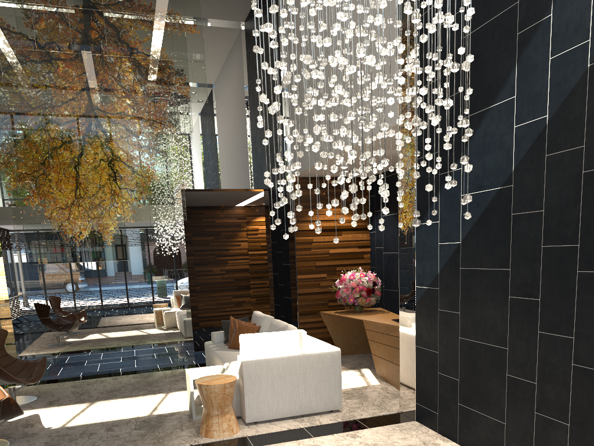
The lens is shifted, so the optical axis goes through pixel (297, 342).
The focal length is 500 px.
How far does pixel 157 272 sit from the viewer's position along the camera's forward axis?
8.54m

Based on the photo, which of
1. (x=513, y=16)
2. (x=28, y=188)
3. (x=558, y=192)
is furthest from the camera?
(x=28, y=188)

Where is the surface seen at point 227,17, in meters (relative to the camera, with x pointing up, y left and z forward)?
(5.38, 1.15, 8.26)

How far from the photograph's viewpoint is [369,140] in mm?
3163

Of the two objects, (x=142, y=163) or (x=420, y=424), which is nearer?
(x=420, y=424)

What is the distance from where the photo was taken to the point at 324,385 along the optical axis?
5087mm

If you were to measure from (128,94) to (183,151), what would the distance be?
53.6 inches

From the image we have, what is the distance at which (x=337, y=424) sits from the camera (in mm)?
4874

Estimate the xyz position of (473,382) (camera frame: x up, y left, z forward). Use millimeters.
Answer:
(-313, -1396, 3952)

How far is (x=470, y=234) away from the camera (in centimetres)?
382

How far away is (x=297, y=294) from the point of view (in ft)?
26.1

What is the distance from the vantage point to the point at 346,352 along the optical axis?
26.3ft

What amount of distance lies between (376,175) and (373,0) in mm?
4634

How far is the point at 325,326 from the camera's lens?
26.9 ft

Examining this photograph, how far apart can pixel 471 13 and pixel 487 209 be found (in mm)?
1300

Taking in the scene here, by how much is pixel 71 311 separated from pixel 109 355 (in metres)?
0.95

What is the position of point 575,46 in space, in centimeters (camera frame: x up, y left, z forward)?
(167, -156, 281)

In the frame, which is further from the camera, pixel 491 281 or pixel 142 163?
pixel 142 163

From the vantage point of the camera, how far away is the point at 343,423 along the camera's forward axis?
4.90m

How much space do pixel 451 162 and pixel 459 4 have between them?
3.61ft

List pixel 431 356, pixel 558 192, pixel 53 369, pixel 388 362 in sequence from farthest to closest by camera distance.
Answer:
pixel 53 369
pixel 388 362
pixel 431 356
pixel 558 192

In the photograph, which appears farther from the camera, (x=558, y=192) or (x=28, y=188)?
(x=28, y=188)

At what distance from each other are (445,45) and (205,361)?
5.60 meters
